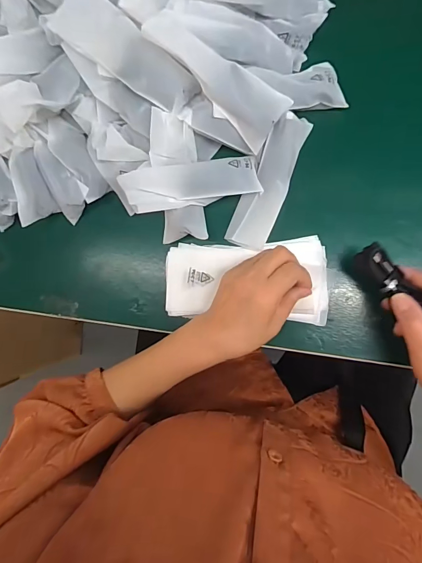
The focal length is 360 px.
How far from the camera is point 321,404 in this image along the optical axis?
1.393 feet

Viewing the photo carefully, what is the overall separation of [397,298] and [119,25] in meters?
0.36

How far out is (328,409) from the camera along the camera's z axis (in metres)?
0.42

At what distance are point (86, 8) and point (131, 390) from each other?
1.239ft

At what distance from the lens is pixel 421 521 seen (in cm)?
26.5

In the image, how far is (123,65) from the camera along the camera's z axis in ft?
1.17

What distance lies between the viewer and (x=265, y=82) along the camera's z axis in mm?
359

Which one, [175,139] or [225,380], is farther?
[225,380]

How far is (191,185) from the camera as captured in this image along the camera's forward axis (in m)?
0.39

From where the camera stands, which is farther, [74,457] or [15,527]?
[74,457]

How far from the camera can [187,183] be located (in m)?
0.39

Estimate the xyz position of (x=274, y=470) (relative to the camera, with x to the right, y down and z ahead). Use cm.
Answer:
(4.5, 13.4, 25.5)

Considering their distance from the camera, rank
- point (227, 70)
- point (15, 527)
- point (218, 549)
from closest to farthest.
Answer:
point (218, 549)
point (15, 527)
point (227, 70)

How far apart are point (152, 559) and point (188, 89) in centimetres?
39.1

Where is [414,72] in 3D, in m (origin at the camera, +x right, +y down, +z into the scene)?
(0.217, -0.222, 0.382)

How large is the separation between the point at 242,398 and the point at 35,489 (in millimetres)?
228

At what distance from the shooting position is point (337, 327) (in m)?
0.40

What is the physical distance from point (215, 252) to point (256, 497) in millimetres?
243

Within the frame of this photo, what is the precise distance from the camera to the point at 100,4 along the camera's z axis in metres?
0.34

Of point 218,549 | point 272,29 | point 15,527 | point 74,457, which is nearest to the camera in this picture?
point 218,549

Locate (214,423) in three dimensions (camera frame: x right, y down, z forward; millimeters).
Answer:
(3, 118, 299)

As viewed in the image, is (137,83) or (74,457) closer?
(74,457)

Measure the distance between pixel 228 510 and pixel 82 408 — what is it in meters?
0.19
